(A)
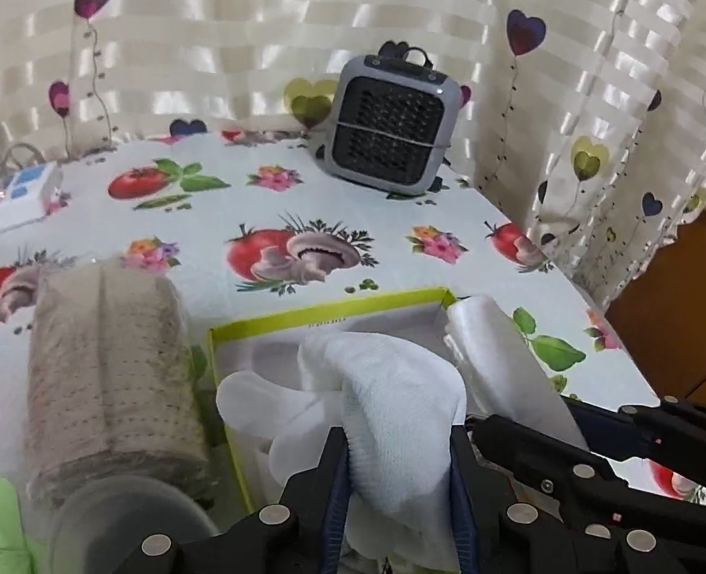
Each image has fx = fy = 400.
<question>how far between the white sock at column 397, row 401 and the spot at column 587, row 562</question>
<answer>2.5 in</answer>
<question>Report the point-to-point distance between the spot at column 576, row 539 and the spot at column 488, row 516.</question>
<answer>0.8 in</answer>
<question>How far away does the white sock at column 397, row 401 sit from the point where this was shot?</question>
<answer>4.1 in</answer>
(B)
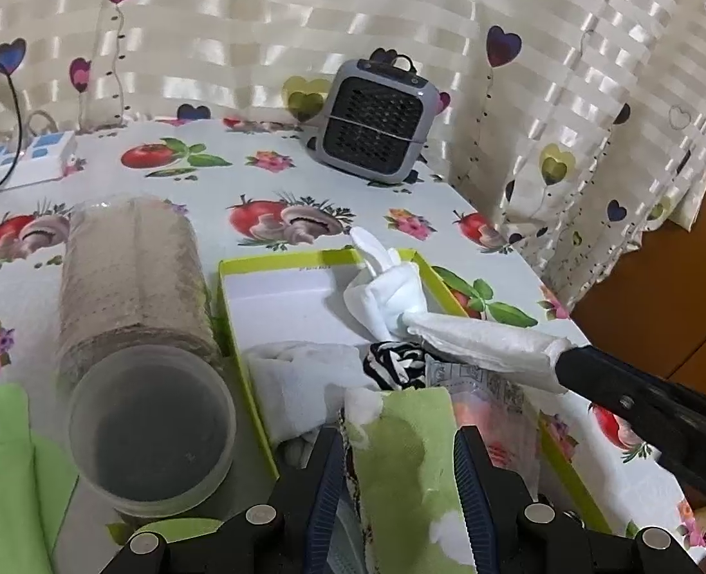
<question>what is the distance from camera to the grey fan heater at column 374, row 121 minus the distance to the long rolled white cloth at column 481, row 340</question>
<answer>8.3 in</answer>
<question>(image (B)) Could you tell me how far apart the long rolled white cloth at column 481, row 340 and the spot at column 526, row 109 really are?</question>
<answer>17.3 in</answer>
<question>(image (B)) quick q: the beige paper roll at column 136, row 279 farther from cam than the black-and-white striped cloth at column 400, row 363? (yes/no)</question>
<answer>no</answer>
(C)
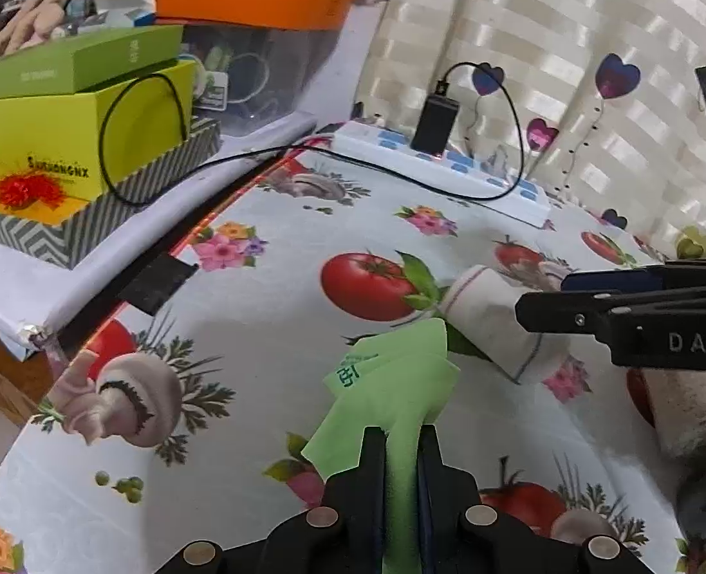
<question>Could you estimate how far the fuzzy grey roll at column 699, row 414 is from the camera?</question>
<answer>6.6 in</answer>
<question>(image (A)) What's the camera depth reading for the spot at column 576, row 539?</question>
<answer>2.4 in</answer>
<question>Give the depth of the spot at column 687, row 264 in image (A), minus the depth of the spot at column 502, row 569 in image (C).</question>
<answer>24.0 in</answer>
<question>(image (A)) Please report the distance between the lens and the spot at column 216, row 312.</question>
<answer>9.6 in</answer>
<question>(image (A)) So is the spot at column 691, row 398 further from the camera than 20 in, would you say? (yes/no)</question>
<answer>yes</answer>
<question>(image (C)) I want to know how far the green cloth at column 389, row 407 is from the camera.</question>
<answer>4.8 in</answer>
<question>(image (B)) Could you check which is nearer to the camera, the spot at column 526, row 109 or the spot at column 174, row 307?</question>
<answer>the spot at column 174, row 307</answer>
